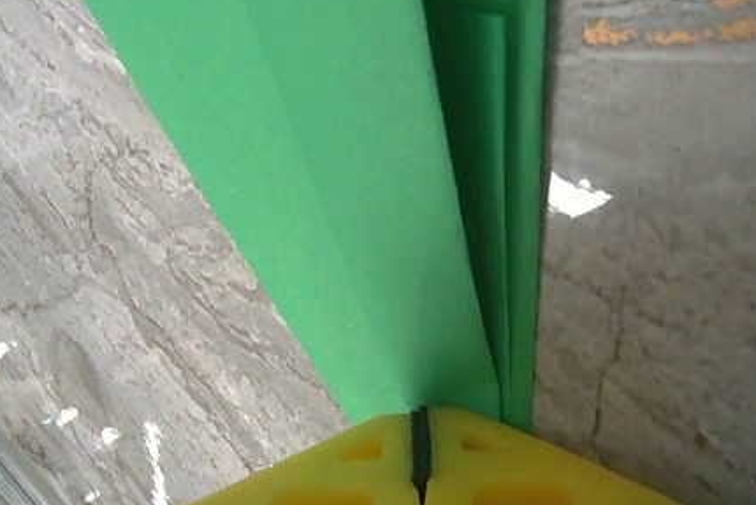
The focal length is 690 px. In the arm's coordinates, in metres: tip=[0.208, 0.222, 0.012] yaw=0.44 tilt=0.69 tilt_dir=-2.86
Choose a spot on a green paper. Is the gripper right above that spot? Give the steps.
Green paper: pixel (290, 29)
Where the gripper would land: (436, 436)
Offset right in the image ≈ -0.018 m
Offset up in the image ≈ 0.055 m
Image right, in the arm's axes = (cos(yaw), sin(yaw)) = (cos(0.44), sin(0.44)) = (0.905, 0.426)
Image up, in the arm's axes = (-sin(yaw), cos(yaw)) = (-0.426, 0.905)
Move = offset right * image right + offset up * image up = -0.018 * (0.905, 0.426) + 0.055 * (-0.426, 0.905) = (-0.040, 0.042) m
New position = tip + move = (0.208, 0.222) + (-0.040, 0.042) = (0.168, 0.264) m
Length of the move = sqrt((-0.040)^2 + 0.042^2) = 0.058 m
Lined up (within 0.02 m)? 0.058 >= 0.02, so no
